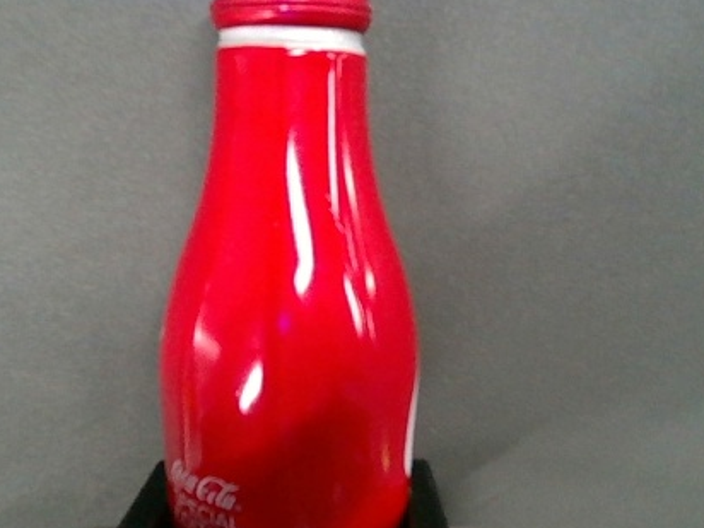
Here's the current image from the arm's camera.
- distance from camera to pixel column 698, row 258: 16.7 centimetres
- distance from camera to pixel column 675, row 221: 16.4 centimetres
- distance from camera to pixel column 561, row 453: 17.3 centimetres
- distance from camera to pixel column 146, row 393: 15.3 centimetres
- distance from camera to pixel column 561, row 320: 16.5 centimetres
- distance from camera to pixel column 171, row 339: 11.5 centimetres
